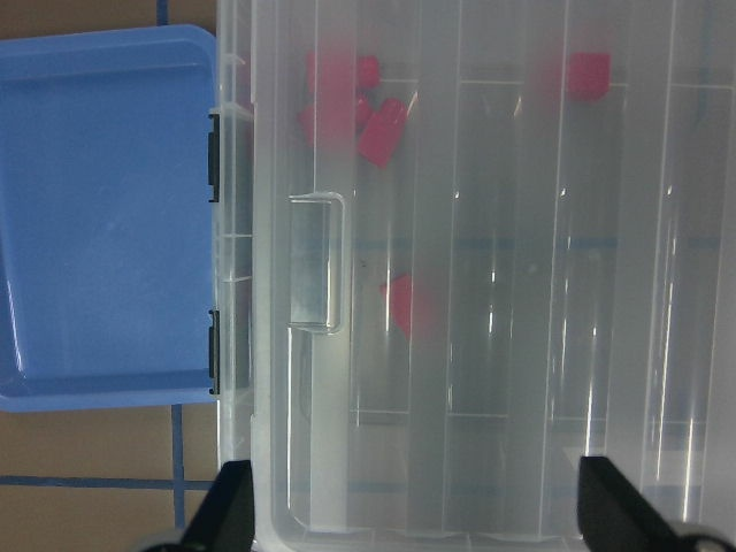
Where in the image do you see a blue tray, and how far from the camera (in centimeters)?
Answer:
<104, 220>, 49.6 centimeters
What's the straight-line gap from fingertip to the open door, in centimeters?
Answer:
The camera can't see the open door from here.
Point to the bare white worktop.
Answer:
I can't spot any bare white worktop.
